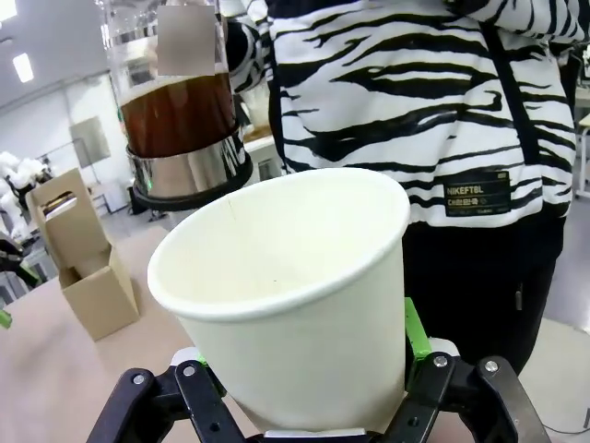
Now determine: the surface at (x=538, y=394) or the surface at (x=41, y=64), which is farther from the camera? Reply in plain English.
Depth comparison of the surface at (x=538, y=394) and the surface at (x=41, y=64): the farther is the surface at (x=41, y=64).
What depth does the camera see the surface at (x=78, y=29) at? Reply in plain English.
The scene depth at the surface at (x=78, y=29) is 2.78 m.
Depth-wise, which is further back, the surface at (x=487, y=134) or the surface at (x=107, y=132)? Reply in plain English.
Of the surface at (x=487, y=134) and the surface at (x=107, y=132), the one farther from the camera is the surface at (x=107, y=132).
distance camera the surface at (x=486, y=363)
Reply in plain English.
Measured from the camera, the surface at (x=486, y=363) is 0.09 m away.
Give an estimate of the distance between the surface at (x=100, y=178) and the surface at (x=107, y=132). Reply in plain English.
The straight-line distance between the surface at (x=100, y=178) and the surface at (x=107, y=132) is 0.87 m.
Now find how far the surface at (x=486, y=363) is from the surface at (x=538, y=394). Reply in plain English.
The surface at (x=538, y=394) and the surface at (x=486, y=363) sit about 1.23 m from each other.
What distance is the surface at (x=100, y=178) from the camera at? Reply in plain English.
Seen from the camera, the surface at (x=100, y=178) lies at a depth of 5.41 m.
